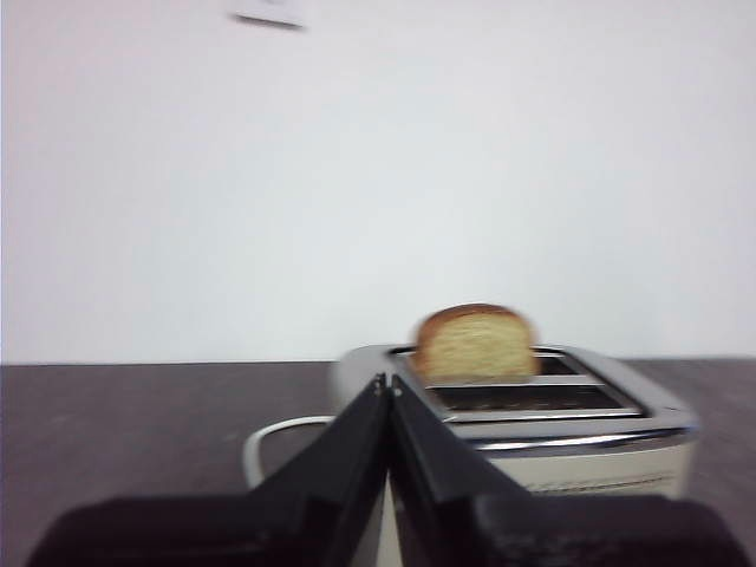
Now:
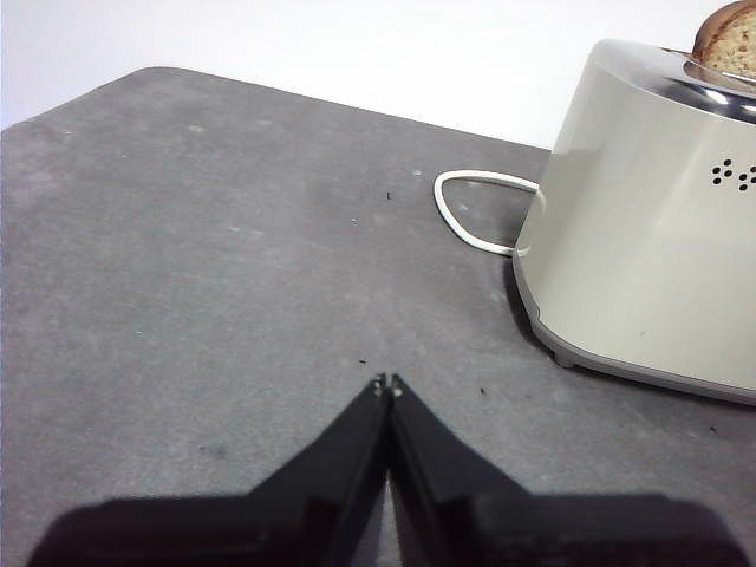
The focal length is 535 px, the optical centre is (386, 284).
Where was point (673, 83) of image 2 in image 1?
hidden
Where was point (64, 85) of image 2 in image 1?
out of view
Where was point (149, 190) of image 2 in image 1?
out of view
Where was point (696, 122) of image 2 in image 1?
hidden
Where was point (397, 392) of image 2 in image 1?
on the gripper
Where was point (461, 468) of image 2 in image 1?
on the gripper
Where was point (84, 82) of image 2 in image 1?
out of view
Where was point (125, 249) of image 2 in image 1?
out of view
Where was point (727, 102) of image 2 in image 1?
hidden
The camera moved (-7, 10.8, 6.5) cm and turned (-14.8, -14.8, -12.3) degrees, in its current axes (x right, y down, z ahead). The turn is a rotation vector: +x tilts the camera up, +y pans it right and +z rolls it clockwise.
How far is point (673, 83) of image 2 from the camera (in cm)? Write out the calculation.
Same point in image 1: hidden, so can't triangulate
Depth ≈ 25.8 cm
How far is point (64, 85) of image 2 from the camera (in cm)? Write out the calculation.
Same point in image 1: out of view, so can't triangulate
Depth ≈ 73.2 cm
